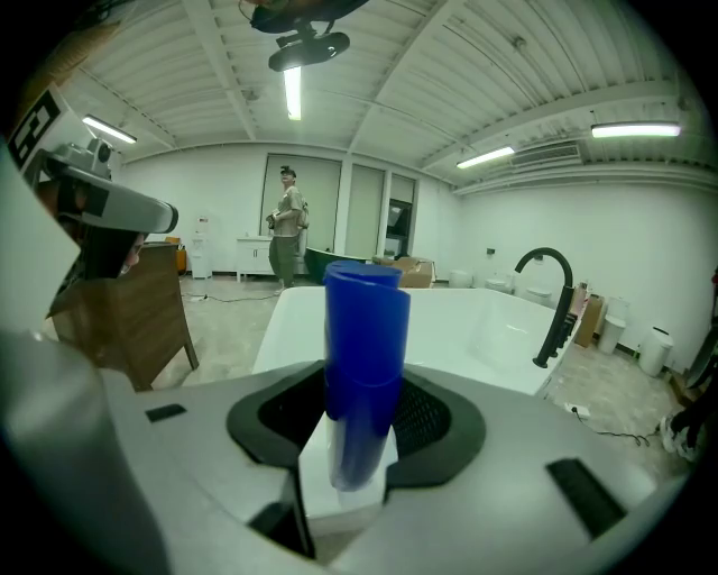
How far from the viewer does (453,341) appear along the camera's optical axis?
3.406 ft

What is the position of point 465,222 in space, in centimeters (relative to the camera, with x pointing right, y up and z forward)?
(276.7, 156.8, 388.5)

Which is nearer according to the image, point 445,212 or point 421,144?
point 421,144

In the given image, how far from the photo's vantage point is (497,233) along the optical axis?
3057mm

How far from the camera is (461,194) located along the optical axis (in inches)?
152.51

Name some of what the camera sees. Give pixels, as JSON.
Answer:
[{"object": "black curved tap", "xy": [559, 318]}]

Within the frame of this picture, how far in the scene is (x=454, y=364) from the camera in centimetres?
95.0

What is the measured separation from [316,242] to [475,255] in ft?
12.269

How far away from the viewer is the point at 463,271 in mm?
3737

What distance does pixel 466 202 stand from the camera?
3792 mm

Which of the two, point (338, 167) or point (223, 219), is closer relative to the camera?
point (223, 219)

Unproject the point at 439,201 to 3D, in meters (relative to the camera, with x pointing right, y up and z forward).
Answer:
(2.011, 2.047, 3.802)

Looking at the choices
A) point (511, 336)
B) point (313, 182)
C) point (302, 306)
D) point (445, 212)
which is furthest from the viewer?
point (445, 212)

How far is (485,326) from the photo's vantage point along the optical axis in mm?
1059

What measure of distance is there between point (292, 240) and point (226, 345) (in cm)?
150.3

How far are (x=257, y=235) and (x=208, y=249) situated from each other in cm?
104.1

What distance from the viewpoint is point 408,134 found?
7.704ft

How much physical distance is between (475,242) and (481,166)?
175.4 centimetres
